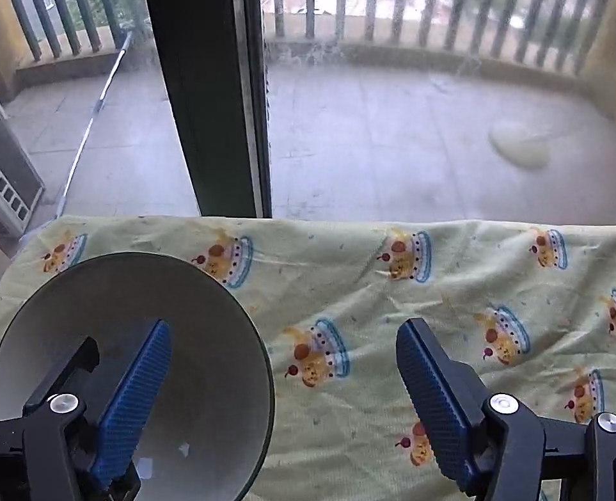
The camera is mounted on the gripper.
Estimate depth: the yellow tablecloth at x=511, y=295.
About 23.8 cm
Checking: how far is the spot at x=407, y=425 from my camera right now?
About 19.6 cm
